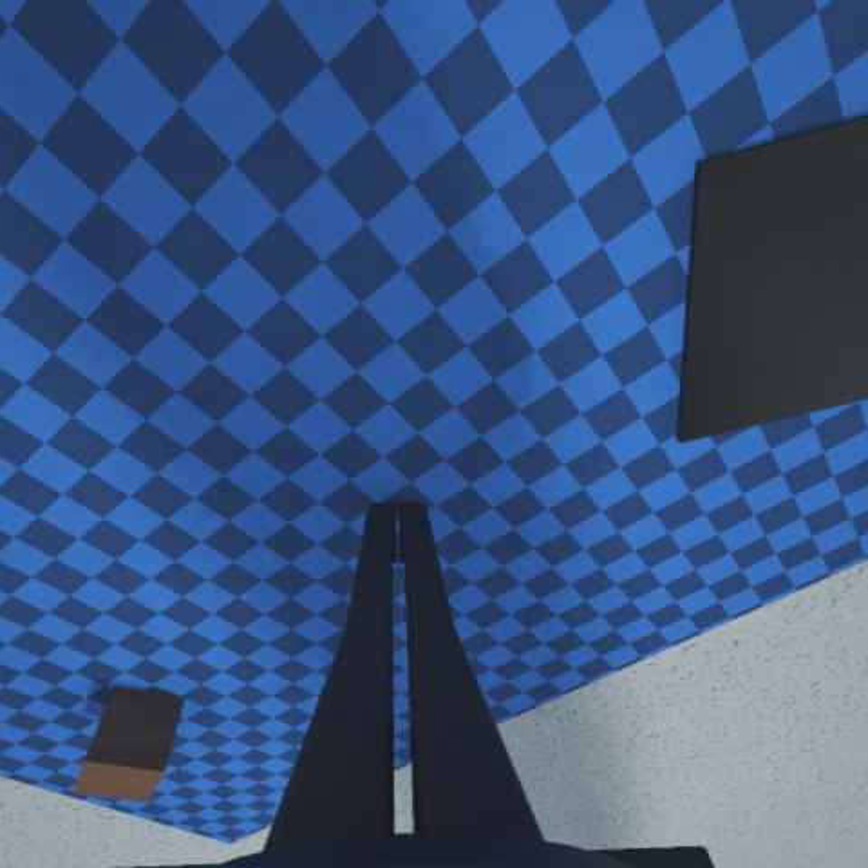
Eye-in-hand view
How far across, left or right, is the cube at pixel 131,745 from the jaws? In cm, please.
left: 9.5 cm

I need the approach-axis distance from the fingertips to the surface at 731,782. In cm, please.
1.7 cm

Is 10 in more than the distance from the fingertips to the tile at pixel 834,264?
yes

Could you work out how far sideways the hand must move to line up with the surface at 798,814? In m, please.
right: 0.255 m

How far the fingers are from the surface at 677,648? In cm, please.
14.3 cm

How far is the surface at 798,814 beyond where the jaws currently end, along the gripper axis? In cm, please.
2.1 cm

